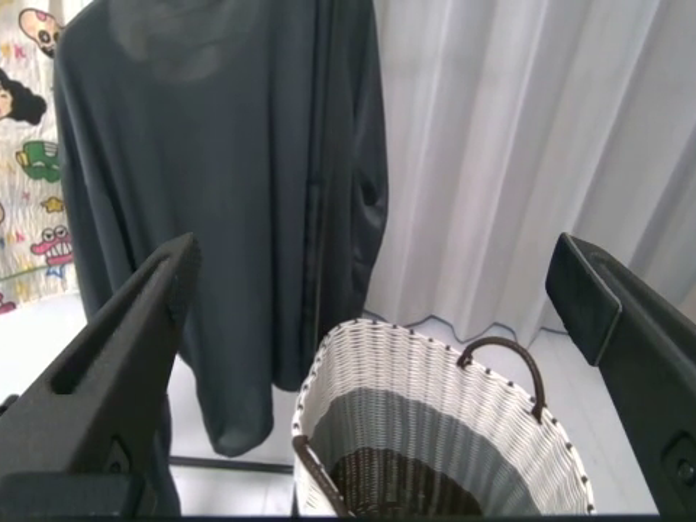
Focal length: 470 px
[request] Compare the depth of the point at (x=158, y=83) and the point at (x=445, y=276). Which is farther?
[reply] The point at (x=445, y=276)
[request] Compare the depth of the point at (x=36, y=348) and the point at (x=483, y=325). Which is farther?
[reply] The point at (x=483, y=325)
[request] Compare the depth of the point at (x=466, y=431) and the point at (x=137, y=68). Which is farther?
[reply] The point at (x=466, y=431)
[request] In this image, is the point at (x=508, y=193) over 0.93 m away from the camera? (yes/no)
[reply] Yes
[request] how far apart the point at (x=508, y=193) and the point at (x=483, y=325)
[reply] 0.49 m
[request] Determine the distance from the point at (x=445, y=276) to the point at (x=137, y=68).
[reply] 1.19 m
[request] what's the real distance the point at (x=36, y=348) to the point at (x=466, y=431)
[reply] 1.13 m
